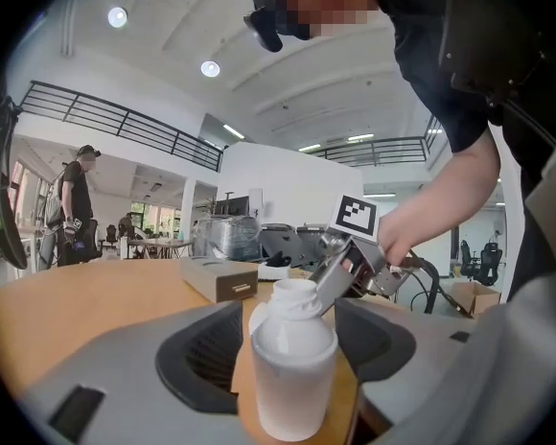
### distance camera the surface at 338,128
Use a full sentence.
The camera sees the surface at 338,128 at a depth of 7.23 meters.

### The surface at 320,100 closer than the surface at 370,132?
yes

### Less than 10 meters from the camera: is that where the surface at 192,112 is?
yes

### the camera and the surface at 304,219 less than 8 meters apart?
yes

### how about the surface at 256,128, is it farther than 3 meters from the camera
yes

### the depth at the surface at 170,208? Use a full sentence.
The camera sees the surface at 170,208 at a depth of 9.58 meters.

### The surface at 304,219 and the surface at 320,100: distance? Use a full sentence.
The actual distance between the surface at 304,219 and the surface at 320,100 is close to 6.30 meters.

